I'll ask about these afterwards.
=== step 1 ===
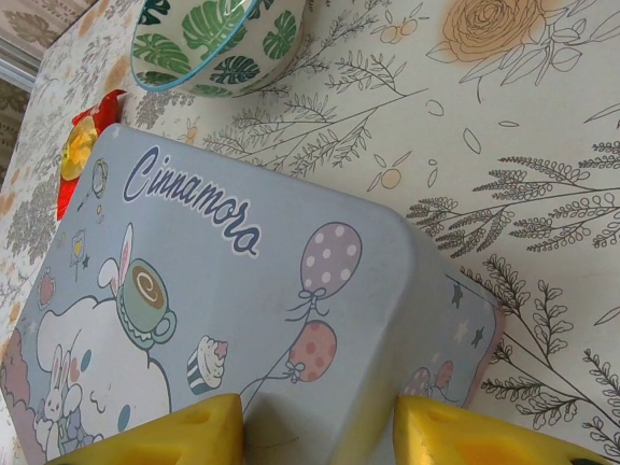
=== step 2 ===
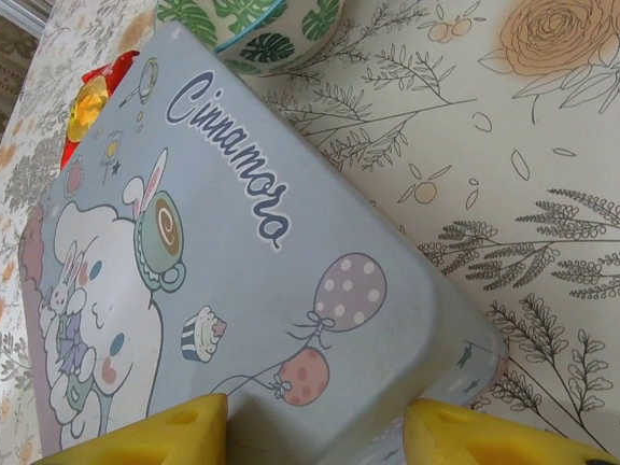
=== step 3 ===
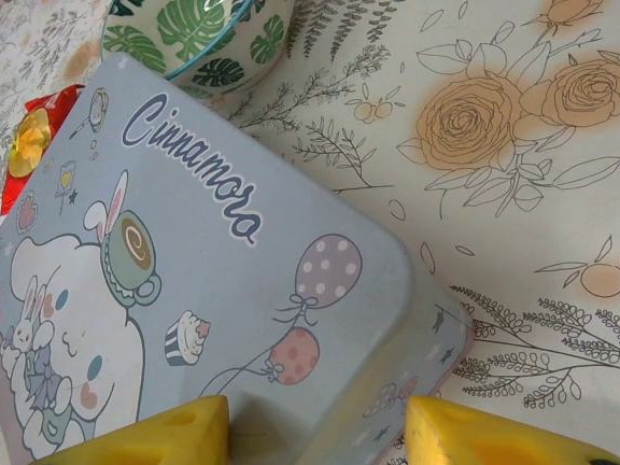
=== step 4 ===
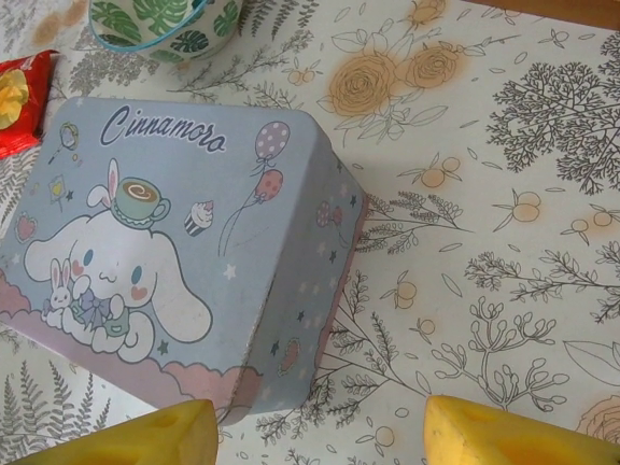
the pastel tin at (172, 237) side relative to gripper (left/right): Left
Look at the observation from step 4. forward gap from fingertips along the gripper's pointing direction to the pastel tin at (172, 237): 3.8 in
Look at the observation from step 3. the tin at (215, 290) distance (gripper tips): 1.6 in
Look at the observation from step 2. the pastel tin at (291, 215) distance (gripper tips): 1.8 in
